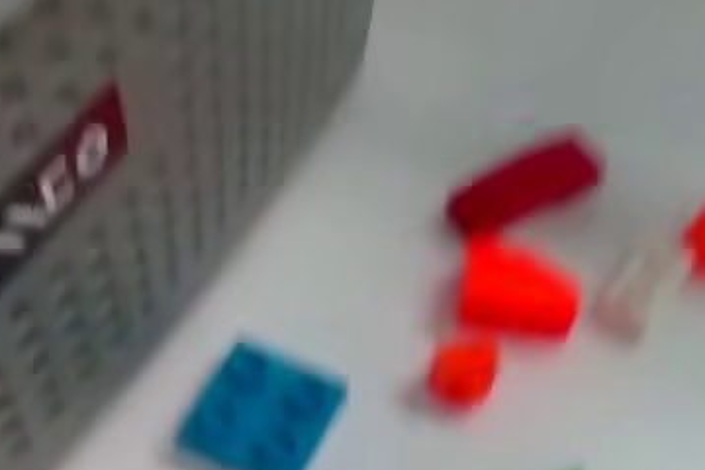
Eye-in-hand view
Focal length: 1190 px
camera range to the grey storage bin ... 21.5 cm.
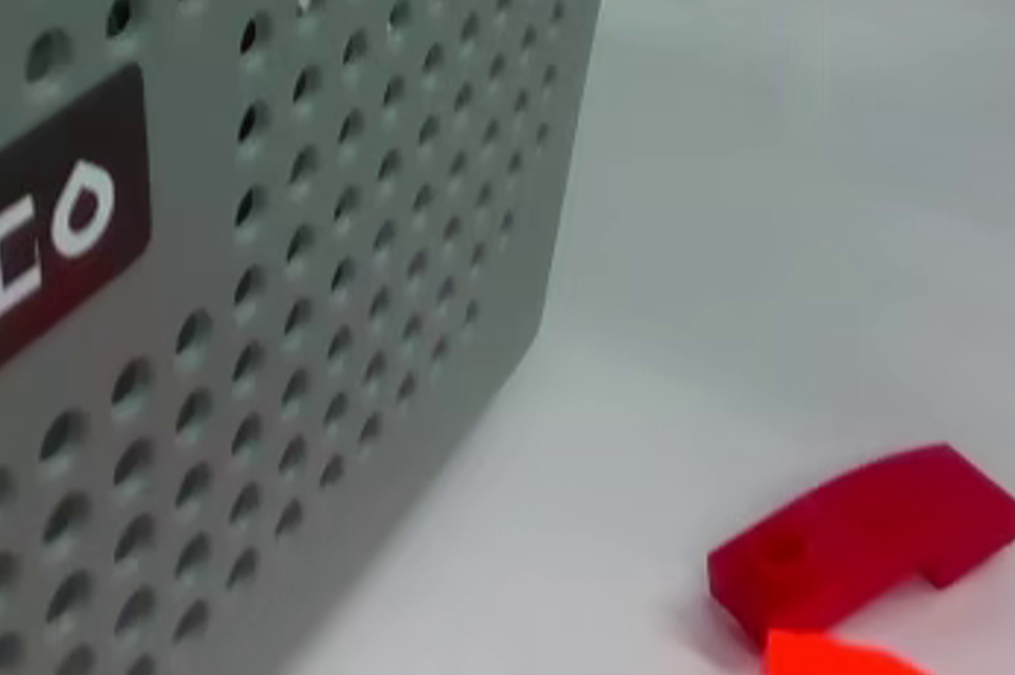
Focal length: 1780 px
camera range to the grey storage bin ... 14.6 cm.
